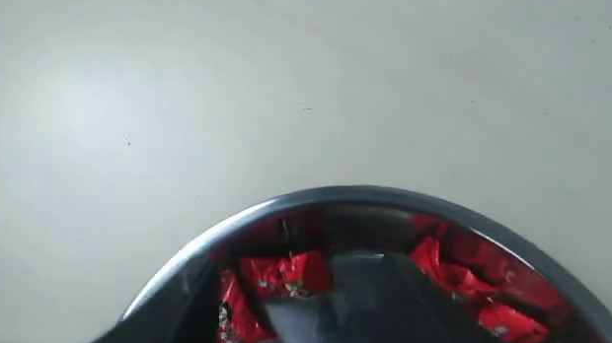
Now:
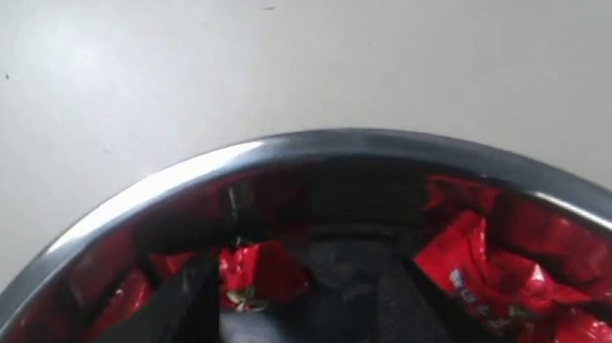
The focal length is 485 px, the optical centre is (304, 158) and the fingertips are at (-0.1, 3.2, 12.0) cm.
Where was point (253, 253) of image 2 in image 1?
[303, 258]
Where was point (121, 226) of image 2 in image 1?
[222, 240]
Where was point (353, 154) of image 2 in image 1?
[363, 200]
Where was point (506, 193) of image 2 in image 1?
[449, 225]
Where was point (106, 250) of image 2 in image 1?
[213, 254]
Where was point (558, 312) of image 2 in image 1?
[480, 298]
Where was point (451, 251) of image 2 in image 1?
[419, 260]
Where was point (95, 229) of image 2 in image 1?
[207, 242]
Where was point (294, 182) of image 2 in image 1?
[325, 217]
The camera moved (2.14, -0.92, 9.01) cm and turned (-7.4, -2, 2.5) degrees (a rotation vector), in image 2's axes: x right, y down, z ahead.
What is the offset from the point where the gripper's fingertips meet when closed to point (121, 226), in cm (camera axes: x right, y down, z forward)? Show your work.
Match in image 1: (222, 240)
Lens distortion: small
Corrected for the turn = (222, 240) rotated by (7.4, 2, -2.5) degrees = (243, 179)
Disparity in x = 243 − 121 = 122 px
Pixels from centre = 243 − 304 = -61 px
Depth = (focal length × move right − pixels from centre × move ahead) ÷ disparity = (485 × 2.14 − (-61) × 9.01) ÷ 122 = (1037.9 − (-549.61)) ÷ 122 = 1587.51 ÷ 122 = 13.0 cm
Right of the camera = (x − centre x) × depth ÷ focal length = (121 − 304) × 13.0 ÷ 485 = -4.9 cm
Down from the camera = (y − centre y) × depth ÷ focal length = (226 − 158) × 13.0 ÷ 485 = 1.8 cm
From the fingertips = (right, down, depth) − fingertips = (-4.9, 1.8, 13.0) − (-0.1, 3.2, 12.0) = (-4.8, -1.4, 1.0) cm
Between the fingers? maybe
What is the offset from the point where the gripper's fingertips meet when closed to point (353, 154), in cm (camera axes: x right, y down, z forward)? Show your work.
Match in image 1: (363, 200)
Lens distortion: small
Corrected for the turn = (363, 200) rotated by (7.4, 2, -2.5) degrees = (381, 134)
Disparity in x = 381 − 353 = 28 px
Pixels from centre = 381 − 304 = 77 px
Depth = (focal length × move right − pixels from centre × move ahead) ÷ disparity = (485 × 2.14 − 77 × 9.01) ÷ 28 = (1037.9 − 693.77) ÷ 28 = 344.13 ÷ 28 = 12.3 cm
Right of the camera = (x − centre x) × depth ÷ focal length = (353 − 304) × 12.3 ÷ 485 = 1.2 cm
Down from the camera = (y − centre y) × depth ÷ focal length = (154 − 158) × 12.3 ÷ 485 = -0.1 cm
From the fingertips = (right, down, depth) − fingertips = (1.2, -0.1, 12.3) − (-0.1, 3.2, 12.0) = (1.3, -3.3, 0.3) cm
Between the fingers? no
